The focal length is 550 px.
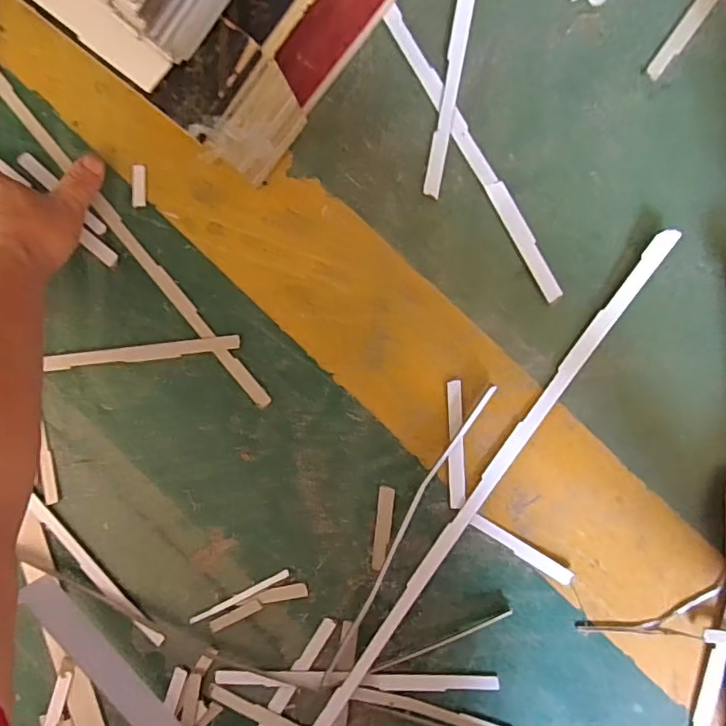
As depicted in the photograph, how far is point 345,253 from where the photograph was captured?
0.427m

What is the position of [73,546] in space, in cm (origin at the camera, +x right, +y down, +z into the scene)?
(-24.9, 15.8, 44.7)

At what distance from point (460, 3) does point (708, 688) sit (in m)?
0.528

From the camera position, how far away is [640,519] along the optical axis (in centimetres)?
40.4

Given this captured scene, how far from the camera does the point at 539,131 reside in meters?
0.413

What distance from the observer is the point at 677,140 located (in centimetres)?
40.4

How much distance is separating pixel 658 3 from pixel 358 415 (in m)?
0.351

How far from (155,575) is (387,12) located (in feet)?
1.556

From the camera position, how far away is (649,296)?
1.320 feet

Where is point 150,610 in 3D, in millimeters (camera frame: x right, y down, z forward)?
(-183, 213, 444)

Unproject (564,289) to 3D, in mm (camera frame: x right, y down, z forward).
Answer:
(145, -51, 406)

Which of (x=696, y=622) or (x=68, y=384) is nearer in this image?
(x=696, y=622)

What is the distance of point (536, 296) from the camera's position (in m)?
0.403

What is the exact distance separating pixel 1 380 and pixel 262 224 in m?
0.224

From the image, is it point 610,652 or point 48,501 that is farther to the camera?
point 48,501

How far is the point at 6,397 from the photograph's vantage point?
0.260 m

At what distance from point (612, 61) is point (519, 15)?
0.237 feet

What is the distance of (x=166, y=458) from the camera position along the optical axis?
0.442 m

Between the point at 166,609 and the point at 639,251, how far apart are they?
18.22 inches

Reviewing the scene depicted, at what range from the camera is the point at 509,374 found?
1.359 ft

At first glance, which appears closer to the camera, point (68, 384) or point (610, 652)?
point (610, 652)
